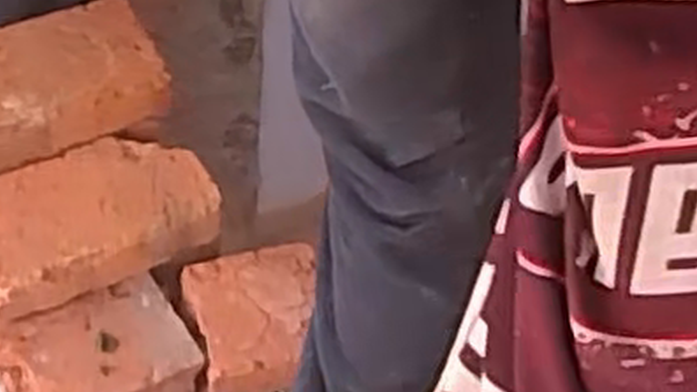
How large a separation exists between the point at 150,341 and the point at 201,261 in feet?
0.320

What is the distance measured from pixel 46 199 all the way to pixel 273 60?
194.2 cm

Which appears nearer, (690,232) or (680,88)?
(680,88)

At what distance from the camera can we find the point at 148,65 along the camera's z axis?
0.933 meters

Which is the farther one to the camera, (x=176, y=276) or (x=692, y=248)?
(x=176, y=276)

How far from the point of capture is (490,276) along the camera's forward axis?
0.388 meters

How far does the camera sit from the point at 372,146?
0.576m

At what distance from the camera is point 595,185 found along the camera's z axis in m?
0.307

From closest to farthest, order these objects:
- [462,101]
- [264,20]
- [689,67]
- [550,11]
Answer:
[689,67], [550,11], [462,101], [264,20]

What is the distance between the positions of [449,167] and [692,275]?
27.0cm

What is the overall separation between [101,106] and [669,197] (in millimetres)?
674

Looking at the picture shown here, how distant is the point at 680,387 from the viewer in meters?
0.333

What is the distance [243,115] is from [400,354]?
2180 mm

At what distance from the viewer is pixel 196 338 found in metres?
0.890

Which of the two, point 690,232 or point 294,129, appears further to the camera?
point 294,129

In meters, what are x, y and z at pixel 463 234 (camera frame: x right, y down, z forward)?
(0.059, 0.020, 0.601)

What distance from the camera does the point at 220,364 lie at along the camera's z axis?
2.853ft

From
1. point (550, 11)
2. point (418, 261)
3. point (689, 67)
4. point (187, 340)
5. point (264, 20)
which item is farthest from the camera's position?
point (264, 20)

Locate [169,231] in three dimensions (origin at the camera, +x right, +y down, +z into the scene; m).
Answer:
(-0.143, 0.028, 0.893)

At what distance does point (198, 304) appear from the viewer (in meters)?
0.901

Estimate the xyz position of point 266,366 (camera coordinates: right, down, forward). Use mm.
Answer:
(-63, 131, 871)

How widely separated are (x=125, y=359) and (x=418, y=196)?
14.43 inches

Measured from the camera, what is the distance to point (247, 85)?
2.825 meters
